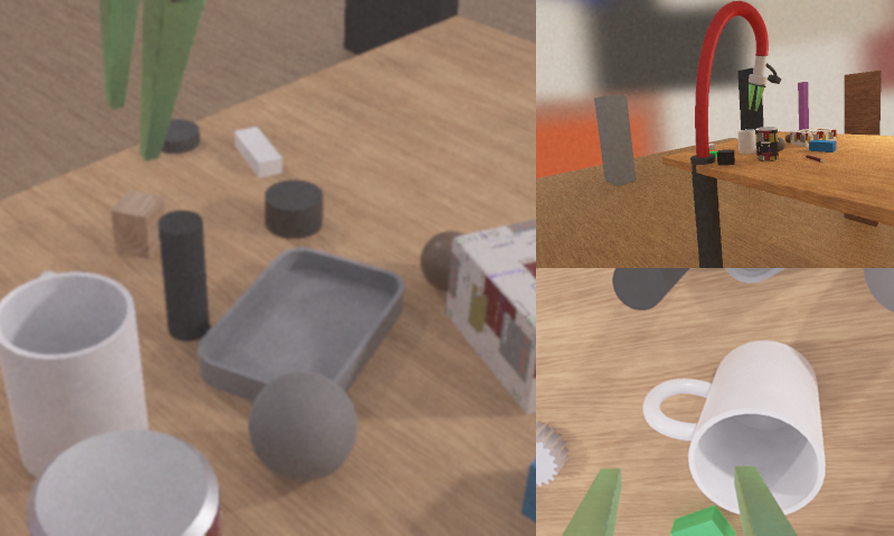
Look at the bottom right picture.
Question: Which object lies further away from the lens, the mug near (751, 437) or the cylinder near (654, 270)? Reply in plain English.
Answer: In this photo, of the mug near (751, 437) and the cylinder near (654, 270), the more distant one is the mug.

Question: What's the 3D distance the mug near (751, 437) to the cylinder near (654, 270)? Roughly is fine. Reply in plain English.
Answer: The segment joining the mug near (751, 437) and the cylinder near (654, 270) has a length of 6 inches.

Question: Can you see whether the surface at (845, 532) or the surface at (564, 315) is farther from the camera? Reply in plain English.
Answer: Given the surface at (845, 532) and the surface at (564, 315), the farther one from the lens is the surface at (845, 532).

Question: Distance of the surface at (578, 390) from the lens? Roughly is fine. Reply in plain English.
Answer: Looking through the camera, the surface at (578, 390) is about 13 inches away.

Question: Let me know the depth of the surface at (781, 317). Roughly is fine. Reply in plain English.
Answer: Measured from the camera, the surface at (781, 317) is 11 inches away.

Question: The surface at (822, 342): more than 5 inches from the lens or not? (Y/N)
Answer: Y

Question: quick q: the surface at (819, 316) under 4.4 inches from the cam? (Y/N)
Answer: N

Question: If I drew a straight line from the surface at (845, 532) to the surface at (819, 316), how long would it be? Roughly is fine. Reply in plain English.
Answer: A straight line from the surface at (845, 532) to the surface at (819, 316) would be 7 inches long.

